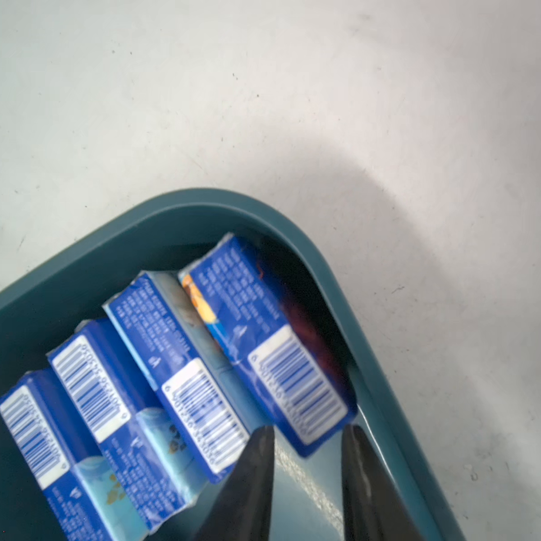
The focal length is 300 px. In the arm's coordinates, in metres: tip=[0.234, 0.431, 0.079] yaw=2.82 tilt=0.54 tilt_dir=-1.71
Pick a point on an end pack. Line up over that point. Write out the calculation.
End pack: at (284, 356)
Where the gripper would land: (312, 433)
Error right in the image: about -0.011 m
Error up in the image: about 0.024 m
Image right, in the arm's axes = (cos(yaw), sin(yaw)) = (cos(2.82), sin(2.82)) = (-0.949, 0.316)
Image up, in the arm's axes = (-sin(yaw), cos(yaw)) = (-0.316, -0.949)
Move = error right * image right + error up * image up = -0.011 * (-0.949, 0.316) + 0.024 * (-0.316, -0.949) = (0.003, -0.026) m
Goal = tip + move = (0.234, 0.431) + (0.003, -0.026) = (0.237, 0.405) m
Distance to move = sqrt(0.003^2 + (-0.026)^2) = 0.026 m
Lined up to begin with (within 0.02 m)? 0.026 >= 0.02, so no
